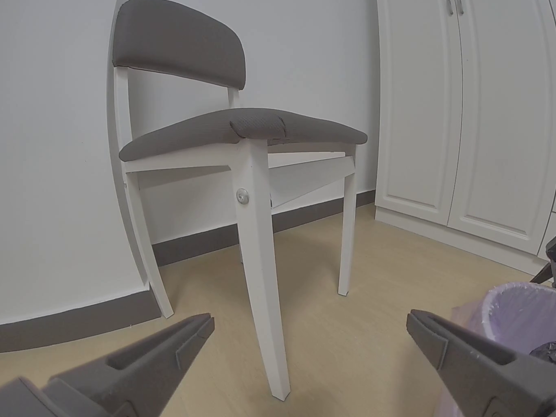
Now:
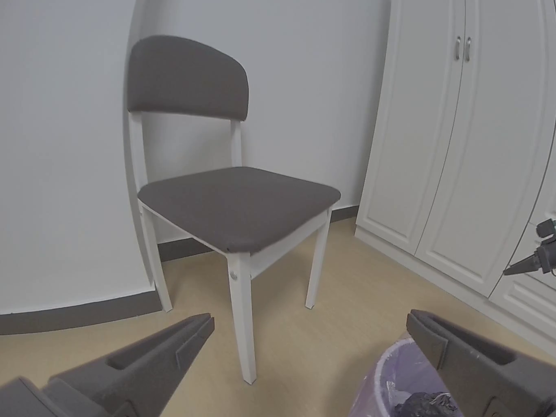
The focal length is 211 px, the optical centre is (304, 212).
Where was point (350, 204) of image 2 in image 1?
[366, 189]
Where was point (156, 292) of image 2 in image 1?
[151, 292]
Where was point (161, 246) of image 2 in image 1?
[157, 245]
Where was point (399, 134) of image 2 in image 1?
[406, 98]
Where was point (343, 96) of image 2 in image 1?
[341, 74]
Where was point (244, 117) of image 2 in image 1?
[242, 86]
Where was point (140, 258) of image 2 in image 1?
[128, 248]
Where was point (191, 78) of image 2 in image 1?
[182, 36]
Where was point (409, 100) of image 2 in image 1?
[411, 62]
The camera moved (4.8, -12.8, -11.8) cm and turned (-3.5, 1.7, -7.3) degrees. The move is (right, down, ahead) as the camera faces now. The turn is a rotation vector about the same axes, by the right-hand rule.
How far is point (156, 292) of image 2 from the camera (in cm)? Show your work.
In image 1: (151, 292)
Lens distortion: too large to triangulate
Estimated depth ≈ 55.3 cm
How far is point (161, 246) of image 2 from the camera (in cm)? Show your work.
In image 1: (157, 245)
Lens distortion: too large to triangulate
Estimated depth ≈ 78.1 cm
